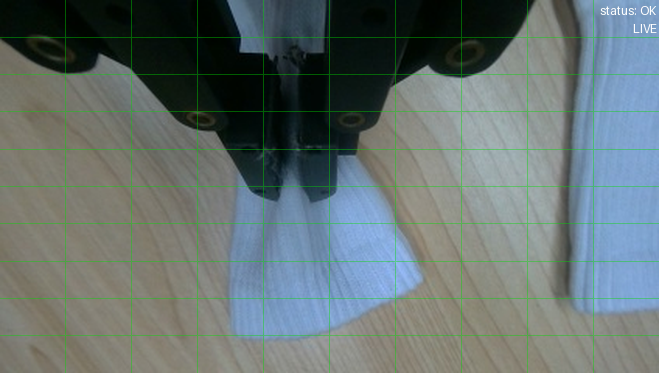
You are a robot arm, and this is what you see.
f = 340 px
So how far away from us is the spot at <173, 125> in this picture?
11.7 centimetres

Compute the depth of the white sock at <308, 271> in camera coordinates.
10.2 centimetres

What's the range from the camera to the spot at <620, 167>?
10.7 centimetres

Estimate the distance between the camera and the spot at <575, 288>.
11.4 centimetres

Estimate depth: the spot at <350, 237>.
10.1 centimetres

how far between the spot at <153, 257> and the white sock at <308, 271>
6.5 centimetres

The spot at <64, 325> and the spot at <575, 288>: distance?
19.3 centimetres

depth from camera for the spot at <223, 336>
13.2 centimetres

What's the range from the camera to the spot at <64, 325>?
13.5 centimetres

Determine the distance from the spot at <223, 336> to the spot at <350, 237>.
7.2 centimetres

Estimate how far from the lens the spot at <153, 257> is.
12.7 centimetres

